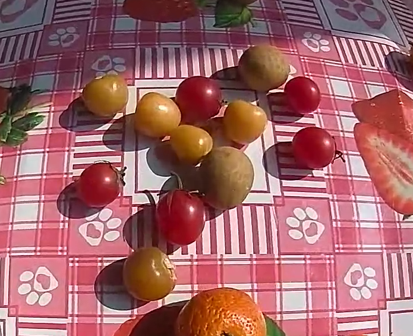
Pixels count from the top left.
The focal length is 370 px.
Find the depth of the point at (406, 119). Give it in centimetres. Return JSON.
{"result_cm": 21.1}
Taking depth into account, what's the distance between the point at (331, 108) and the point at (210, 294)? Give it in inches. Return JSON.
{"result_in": 5.2}
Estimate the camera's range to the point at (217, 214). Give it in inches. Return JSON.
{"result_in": 6.8}
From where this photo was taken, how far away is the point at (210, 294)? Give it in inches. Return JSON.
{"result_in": 5.3}
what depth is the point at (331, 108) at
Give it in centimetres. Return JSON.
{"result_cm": 20.7}
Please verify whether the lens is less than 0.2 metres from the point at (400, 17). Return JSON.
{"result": false}
